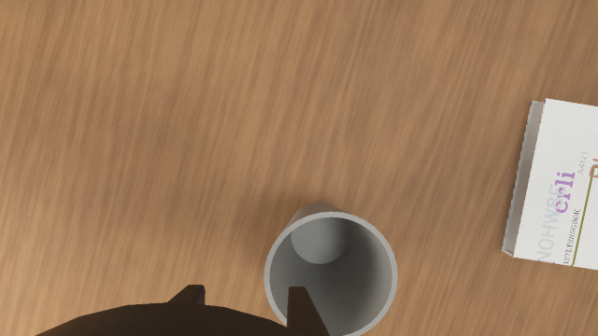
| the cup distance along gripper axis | 15.8 centimeters. |
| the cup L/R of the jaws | Right. |
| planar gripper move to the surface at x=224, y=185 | 4.0 centimeters left, 1.6 centimeters up. |
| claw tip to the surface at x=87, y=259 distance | 23.3 centimeters. |
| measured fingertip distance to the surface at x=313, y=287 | 14.4 centimeters. |
